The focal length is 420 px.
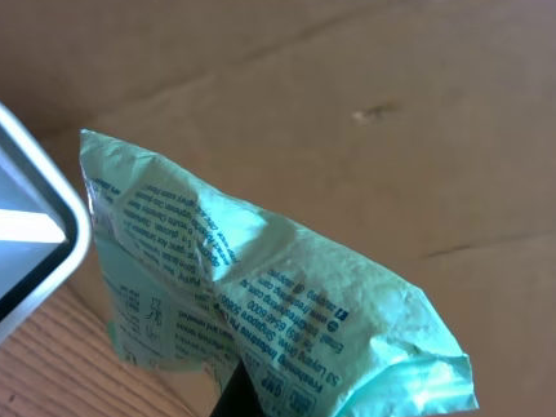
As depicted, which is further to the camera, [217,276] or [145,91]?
[145,91]

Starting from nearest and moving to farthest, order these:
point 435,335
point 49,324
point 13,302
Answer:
point 435,335 → point 13,302 → point 49,324

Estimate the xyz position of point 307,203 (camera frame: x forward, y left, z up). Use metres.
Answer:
(0.231, -0.017, 0.003)

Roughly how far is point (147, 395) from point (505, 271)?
10.40 inches

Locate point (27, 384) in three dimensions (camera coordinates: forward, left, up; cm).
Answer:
(23.8, 13.9, -9.8)

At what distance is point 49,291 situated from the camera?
6.94 inches

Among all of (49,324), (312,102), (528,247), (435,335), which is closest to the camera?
(435,335)

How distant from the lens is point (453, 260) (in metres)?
0.240

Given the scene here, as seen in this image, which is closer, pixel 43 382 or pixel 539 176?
pixel 539 176

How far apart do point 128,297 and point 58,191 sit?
0.090 metres

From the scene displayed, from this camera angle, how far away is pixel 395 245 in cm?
24.0

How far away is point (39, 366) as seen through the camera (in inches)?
9.71

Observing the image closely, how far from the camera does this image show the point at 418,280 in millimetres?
253

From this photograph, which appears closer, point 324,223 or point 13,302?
point 13,302

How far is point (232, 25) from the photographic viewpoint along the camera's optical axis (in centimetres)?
18.4

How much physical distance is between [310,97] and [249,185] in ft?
0.197

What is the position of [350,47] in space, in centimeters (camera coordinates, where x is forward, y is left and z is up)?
(18.1, -3.2, 7.0)

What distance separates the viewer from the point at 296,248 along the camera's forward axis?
84mm

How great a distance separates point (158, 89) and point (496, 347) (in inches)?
10.64

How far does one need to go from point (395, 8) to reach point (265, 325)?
149 mm

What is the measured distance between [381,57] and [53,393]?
10.16 inches

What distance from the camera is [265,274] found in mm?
81

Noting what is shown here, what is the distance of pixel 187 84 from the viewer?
7.97 inches
